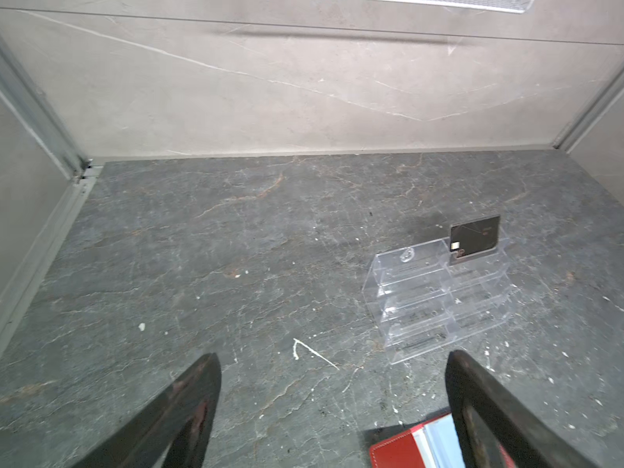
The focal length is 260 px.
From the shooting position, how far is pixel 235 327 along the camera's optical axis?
0.372 meters

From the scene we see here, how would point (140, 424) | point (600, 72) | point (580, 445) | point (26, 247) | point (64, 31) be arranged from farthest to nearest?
1. point (600, 72)
2. point (26, 247)
3. point (64, 31)
4. point (580, 445)
5. point (140, 424)

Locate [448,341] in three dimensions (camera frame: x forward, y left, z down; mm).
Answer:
(364, -196, 142)

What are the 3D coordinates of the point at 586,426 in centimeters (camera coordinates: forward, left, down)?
(30.8, -34.4, 22.5)

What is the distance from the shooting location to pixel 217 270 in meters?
0.419

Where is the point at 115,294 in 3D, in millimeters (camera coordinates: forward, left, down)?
(395, 272, 78)

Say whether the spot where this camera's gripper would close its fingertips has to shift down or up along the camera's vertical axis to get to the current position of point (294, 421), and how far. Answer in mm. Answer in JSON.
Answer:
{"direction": "down", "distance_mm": 154}

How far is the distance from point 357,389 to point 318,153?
44.3cm

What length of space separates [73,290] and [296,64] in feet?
1.573

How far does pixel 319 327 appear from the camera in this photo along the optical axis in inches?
14.67

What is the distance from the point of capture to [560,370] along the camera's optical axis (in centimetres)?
34.4

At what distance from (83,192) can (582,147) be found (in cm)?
115.2

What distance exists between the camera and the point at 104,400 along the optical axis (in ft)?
1.067

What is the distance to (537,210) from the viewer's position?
0.516m

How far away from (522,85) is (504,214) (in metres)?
0.293

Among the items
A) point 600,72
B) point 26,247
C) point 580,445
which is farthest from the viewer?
point 600,72

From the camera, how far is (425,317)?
38.2 centimetres

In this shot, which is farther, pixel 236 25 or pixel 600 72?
pixel 600 72

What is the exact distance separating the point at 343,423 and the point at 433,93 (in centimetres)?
58.9

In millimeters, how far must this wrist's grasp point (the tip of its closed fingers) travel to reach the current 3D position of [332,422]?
268

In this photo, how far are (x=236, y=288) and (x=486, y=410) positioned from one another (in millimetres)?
371

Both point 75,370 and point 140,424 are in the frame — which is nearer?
point 140,424

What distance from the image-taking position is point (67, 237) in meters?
0.445

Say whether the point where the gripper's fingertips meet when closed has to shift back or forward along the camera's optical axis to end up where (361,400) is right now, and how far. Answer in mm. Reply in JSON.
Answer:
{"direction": "forward", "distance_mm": 229}

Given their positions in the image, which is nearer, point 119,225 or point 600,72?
point 119,225

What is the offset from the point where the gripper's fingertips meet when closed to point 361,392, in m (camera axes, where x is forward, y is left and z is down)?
(0.233, -0.055, 0.137)

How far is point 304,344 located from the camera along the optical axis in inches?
14.19
